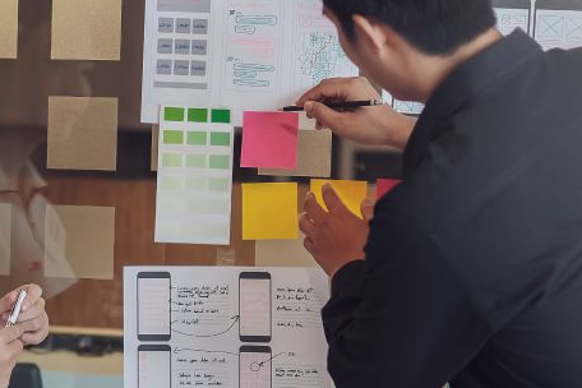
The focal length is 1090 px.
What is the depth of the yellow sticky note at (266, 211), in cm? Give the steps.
Edges: (241, 211), (298, 211)
Real span: about 10.4 cm
Span in pixels = 298 - 241 = 57 px
Depth = focal length * real span / span in pixels = 1090 * 10.4 / 57 = 198.9 cm
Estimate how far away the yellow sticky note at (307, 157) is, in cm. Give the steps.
Edges: (258, 169), (330, 168)
Real span: about 13.0 cm
Span in pixels = sqrt((330 - 258)^2 + (169 - 168)^2) = 72 px
Depth = focal length * real span / span in pixels = 1090 * 13.0 / 72 = 196.8 cm
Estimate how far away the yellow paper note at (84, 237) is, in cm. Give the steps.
Edges: (84, 205), (84, 279)
Real span: about 13.6 cm
Span in pixels = 279 - 205 = 74 px
Depth = focal length * real span / span in pixels = 1090 * 13.6 / 74 = 200.3 cm
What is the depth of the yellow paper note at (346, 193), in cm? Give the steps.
Edges: (309, 185), (366, 199)
Real span: about 10.5 cm
Span in pixels = sqrt((366 - 309)^2 + (199 - 185)^2) = 59 px
Depth = focal length * real span / span in pixels = 1090 * 10.5 / 59 = 194.0 cm
